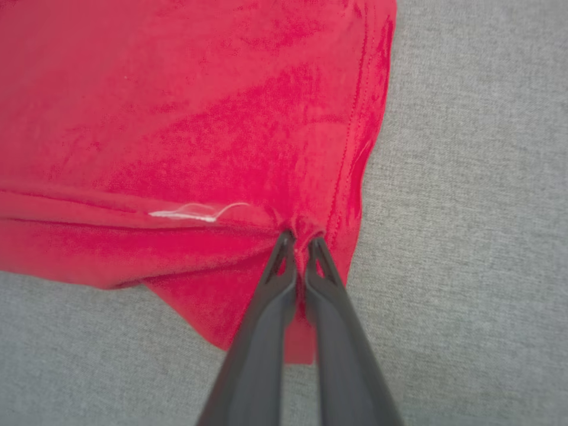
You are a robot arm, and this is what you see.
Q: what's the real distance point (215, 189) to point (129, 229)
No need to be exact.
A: The distance is about 0.05 m.
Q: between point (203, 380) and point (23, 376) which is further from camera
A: Point (23, 376).
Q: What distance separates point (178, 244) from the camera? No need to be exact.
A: Around 0.15 m.
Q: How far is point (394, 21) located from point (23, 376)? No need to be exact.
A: Just about 0.30 m.
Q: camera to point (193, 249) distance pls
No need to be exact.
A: I'd estimate 0.15 m.
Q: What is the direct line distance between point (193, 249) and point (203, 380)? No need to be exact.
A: approx 0.07 m
